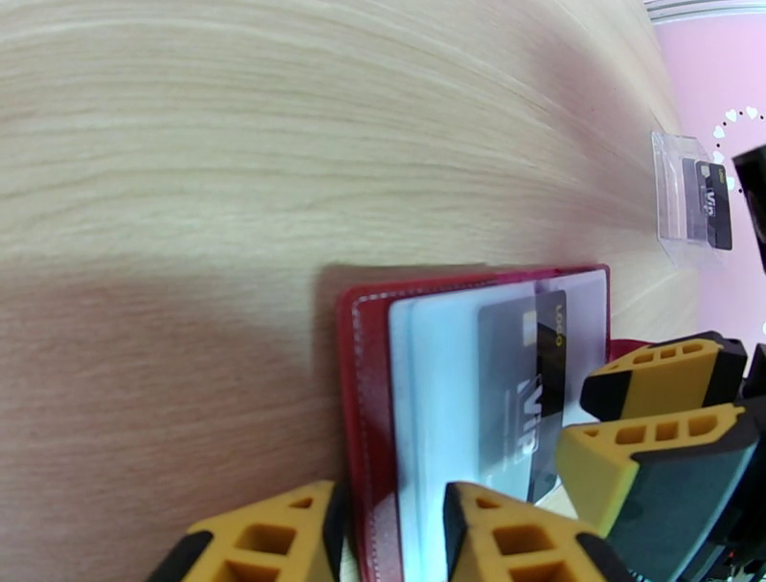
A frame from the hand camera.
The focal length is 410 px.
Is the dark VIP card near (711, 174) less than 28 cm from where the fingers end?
No
